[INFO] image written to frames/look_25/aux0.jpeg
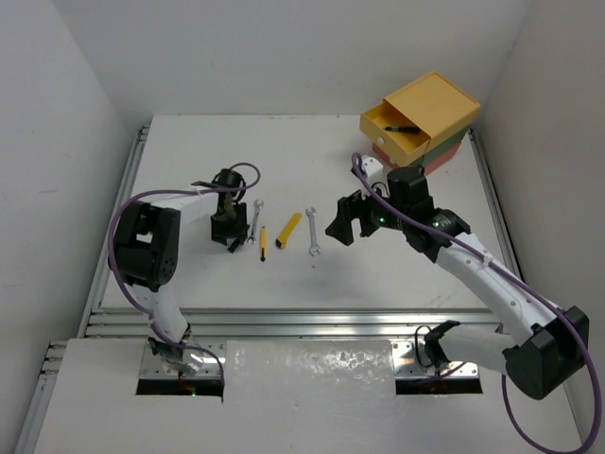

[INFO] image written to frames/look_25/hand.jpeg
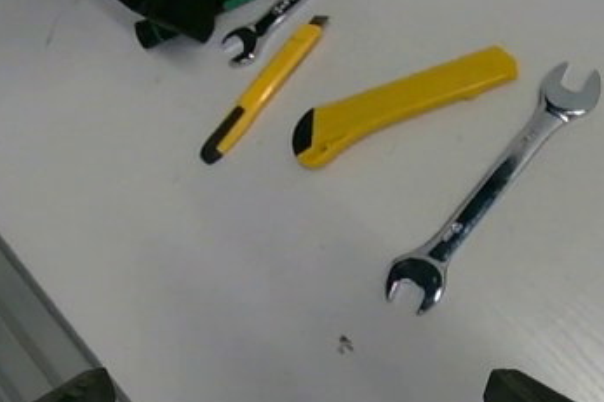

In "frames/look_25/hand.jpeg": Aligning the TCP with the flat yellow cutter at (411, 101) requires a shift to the right.
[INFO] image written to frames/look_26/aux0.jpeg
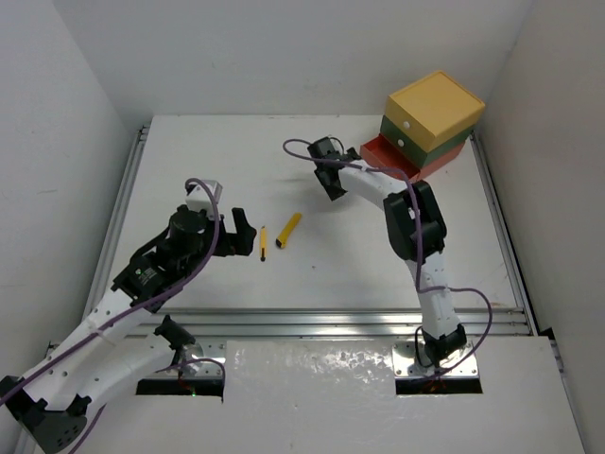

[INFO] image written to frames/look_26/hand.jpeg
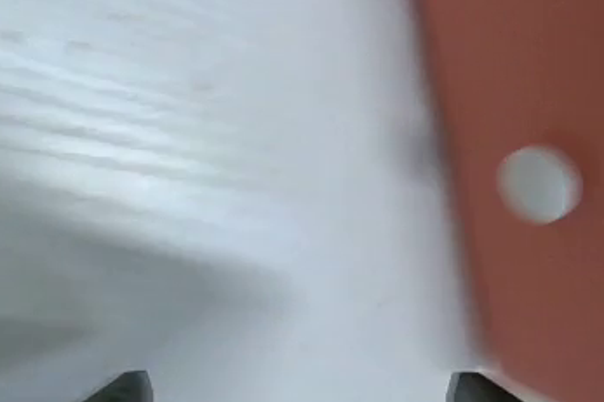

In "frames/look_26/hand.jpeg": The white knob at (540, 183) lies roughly 3.5 in from the fingertips.
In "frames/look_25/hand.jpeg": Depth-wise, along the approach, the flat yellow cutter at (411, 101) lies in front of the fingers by 9.2 in.
